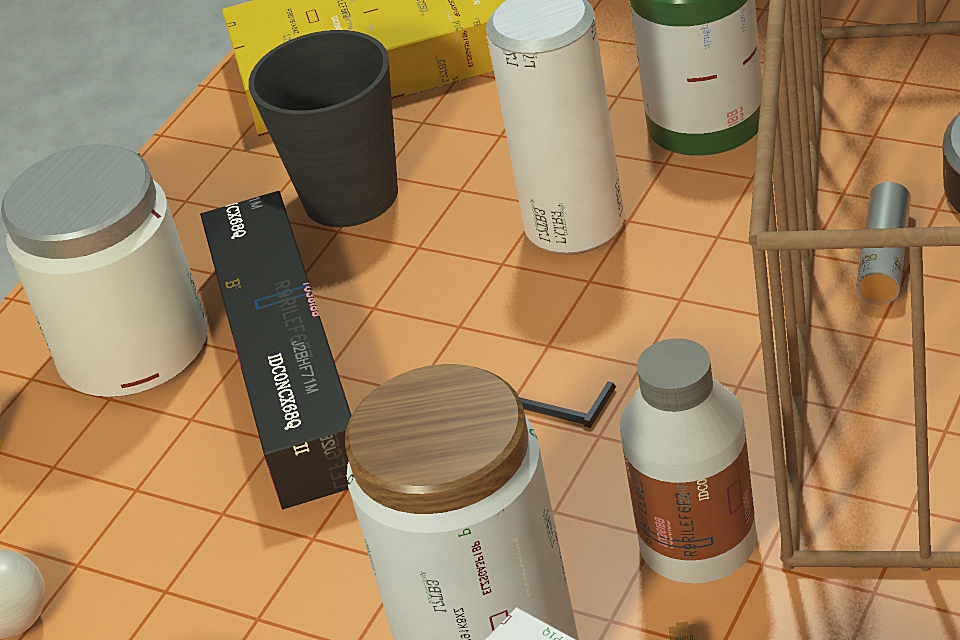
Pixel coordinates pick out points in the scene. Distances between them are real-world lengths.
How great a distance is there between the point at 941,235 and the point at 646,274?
1.010ft

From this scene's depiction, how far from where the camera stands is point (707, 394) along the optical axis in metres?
0.84

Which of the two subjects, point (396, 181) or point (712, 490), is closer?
point (712, 490)

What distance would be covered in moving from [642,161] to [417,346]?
17.6 centimetres

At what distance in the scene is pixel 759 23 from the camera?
3.934ft

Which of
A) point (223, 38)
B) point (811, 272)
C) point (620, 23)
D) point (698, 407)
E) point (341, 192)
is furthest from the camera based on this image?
point (223, 38)

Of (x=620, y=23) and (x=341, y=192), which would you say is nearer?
(x=341, y=192)

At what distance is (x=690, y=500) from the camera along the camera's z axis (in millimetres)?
858

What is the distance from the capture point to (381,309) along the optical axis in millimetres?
1063

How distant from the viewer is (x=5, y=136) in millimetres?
2463

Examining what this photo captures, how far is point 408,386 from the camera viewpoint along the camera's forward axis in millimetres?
797

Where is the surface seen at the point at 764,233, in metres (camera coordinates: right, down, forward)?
(0.106, -0.032, 0.769)

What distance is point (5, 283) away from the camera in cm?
224.9

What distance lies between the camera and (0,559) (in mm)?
918

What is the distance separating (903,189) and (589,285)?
165 mm

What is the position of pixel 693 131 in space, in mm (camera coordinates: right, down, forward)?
(114, -101, 1105)

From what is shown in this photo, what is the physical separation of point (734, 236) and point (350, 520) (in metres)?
0.26
